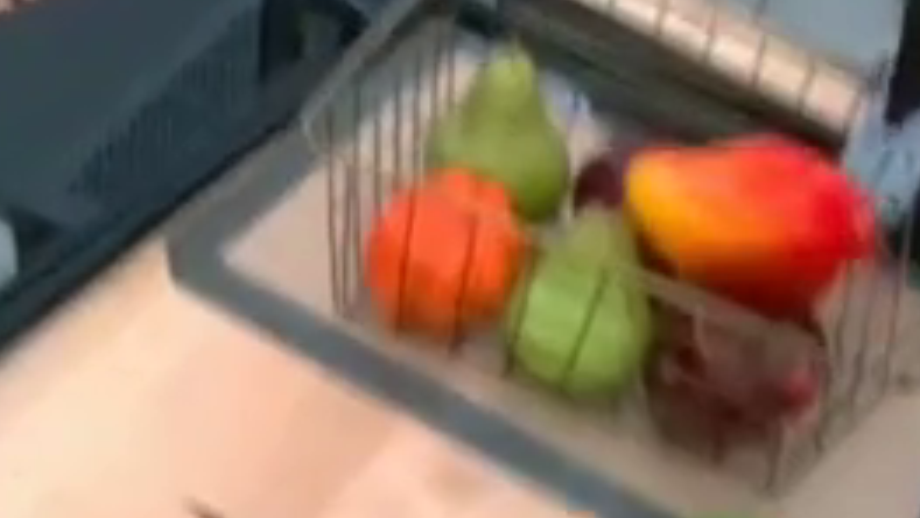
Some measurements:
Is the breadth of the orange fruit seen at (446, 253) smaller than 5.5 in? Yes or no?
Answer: Yes
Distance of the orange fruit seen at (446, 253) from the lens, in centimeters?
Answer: The depth is 54.1 cm.
